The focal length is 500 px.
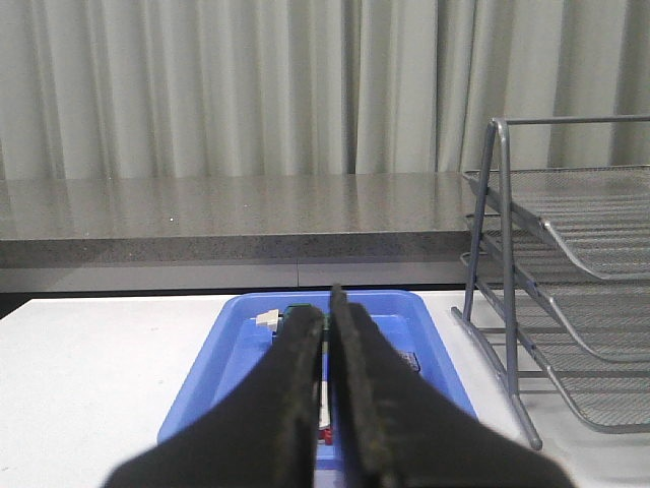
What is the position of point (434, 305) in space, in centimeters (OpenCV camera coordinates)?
(15.4, 11.9, 70.6)

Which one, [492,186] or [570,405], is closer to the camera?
[570,405]

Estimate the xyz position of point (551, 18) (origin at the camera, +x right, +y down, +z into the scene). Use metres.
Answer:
(0.531, -0.475, 1.179)

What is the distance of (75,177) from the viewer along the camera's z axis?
4.233 ft

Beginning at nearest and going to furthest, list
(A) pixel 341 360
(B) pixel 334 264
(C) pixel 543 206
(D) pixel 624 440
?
(A) pixel 341 360 → (D) pixel 624 440 → (C) pixel 543 206 → (B) pixel 334 264

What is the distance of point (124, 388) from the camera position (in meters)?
0.524

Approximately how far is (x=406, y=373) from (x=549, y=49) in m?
1.305

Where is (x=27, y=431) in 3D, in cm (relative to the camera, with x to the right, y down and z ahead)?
(-27.3, 19.3, 46.0)

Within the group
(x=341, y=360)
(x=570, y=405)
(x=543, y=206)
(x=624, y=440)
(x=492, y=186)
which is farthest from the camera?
(x=543, y=206)

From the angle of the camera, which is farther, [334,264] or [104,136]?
[104,136]

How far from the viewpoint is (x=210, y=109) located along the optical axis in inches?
50.46

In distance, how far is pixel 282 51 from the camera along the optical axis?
47.33 inches

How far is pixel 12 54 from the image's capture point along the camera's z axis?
1.230 meters

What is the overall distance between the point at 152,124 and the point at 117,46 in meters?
0.203

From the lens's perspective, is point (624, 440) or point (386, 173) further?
point (386, 173)

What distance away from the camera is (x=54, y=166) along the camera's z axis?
1322 mm

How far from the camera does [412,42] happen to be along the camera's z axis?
1189 mm

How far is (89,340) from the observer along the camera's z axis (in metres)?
0.631

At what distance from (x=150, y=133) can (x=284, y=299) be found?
836 millimetres

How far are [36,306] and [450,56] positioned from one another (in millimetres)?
1016

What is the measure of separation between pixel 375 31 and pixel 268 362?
4.010 feet

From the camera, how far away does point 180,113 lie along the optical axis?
1.260 meters

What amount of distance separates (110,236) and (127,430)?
1.192 ft
